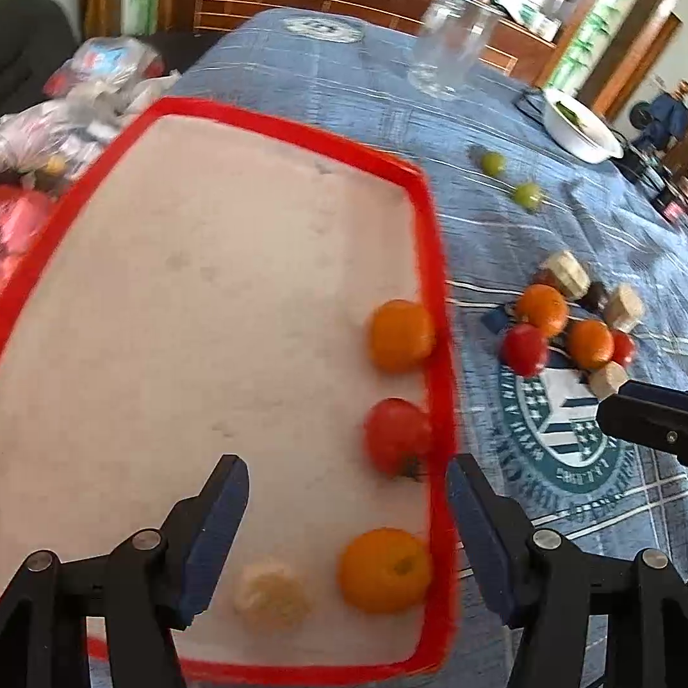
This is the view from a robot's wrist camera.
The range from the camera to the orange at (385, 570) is 4.9 inches.
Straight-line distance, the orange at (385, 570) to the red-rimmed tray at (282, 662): 2.2 inches.
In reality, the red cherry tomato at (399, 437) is 1.1 inches wide.
